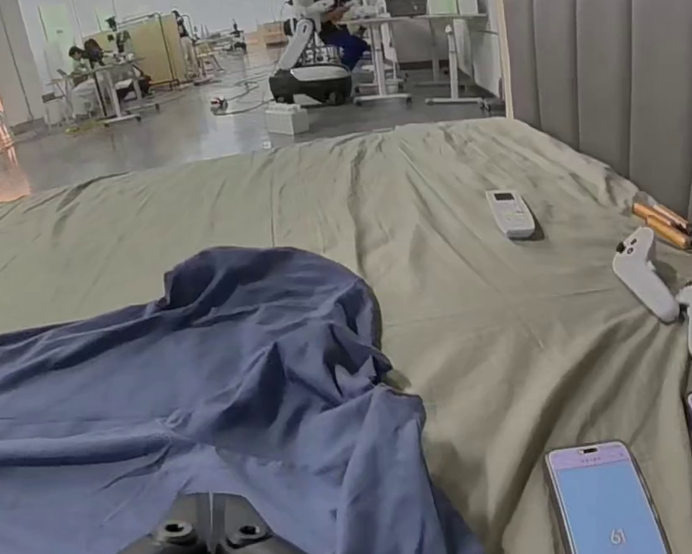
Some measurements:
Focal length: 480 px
Estimate how far point (447,371) lies from point (267,219) in the physical scene. Tell me briefly. -> About 41 cm, straight-line.
Estimate the distance from the camera to point (382,95). Tell me briefly. -> That's 403 cm.
From this vantage point, how far off is point (513,472)? Tell me briefly. -> Roughly 31 cm.
Is the gap between the camera and point (459,238) smaller than 150 cm? Write 1 for yes and 0 for no. -> 1
Point (36,81): less than 1000 cm from camera? Write 1 for yes and 0 for no. -> 1
What's the depth of point (26,97) in this frame? Tell me briefly. -> The camera is 557 cm from point (26,97).
